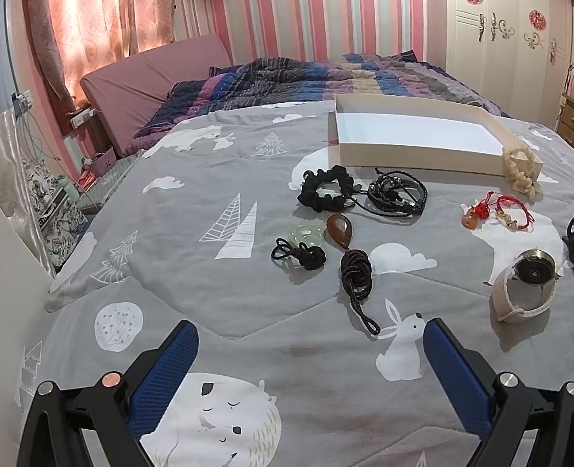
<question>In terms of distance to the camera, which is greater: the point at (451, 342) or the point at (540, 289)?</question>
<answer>The point at (540, 289).</answer>
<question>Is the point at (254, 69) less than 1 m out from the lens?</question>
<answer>No.</answer>
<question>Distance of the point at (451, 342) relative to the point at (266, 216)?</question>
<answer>Around 0.23 m.</answer>
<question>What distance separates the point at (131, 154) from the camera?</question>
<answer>Around 1.34 m.</answer>
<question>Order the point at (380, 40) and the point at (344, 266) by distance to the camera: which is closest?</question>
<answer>The point at (344, 266).</answer>
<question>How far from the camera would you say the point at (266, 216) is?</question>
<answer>Around 0.29 m.</answer>
